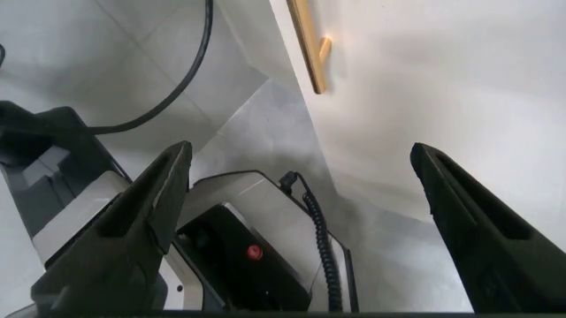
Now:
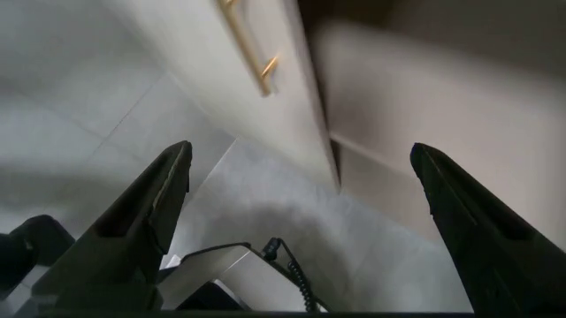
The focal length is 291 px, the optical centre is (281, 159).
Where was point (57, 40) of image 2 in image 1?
out of view
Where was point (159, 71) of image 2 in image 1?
out of view
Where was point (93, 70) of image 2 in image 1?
out of view
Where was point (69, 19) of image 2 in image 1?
out of view
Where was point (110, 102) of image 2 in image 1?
out of view
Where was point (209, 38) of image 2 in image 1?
out of view
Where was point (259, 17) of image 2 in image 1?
out of view
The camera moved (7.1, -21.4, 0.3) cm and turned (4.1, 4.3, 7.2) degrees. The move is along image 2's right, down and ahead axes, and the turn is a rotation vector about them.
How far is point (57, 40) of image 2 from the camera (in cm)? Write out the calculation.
In image 1: out of view, so can't triangulate
Depth by eye ≈ 47.8 cm
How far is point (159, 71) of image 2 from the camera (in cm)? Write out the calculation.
In image 1: out of view, so can't triangulate
Depth by eye ≈ 64.4 cm
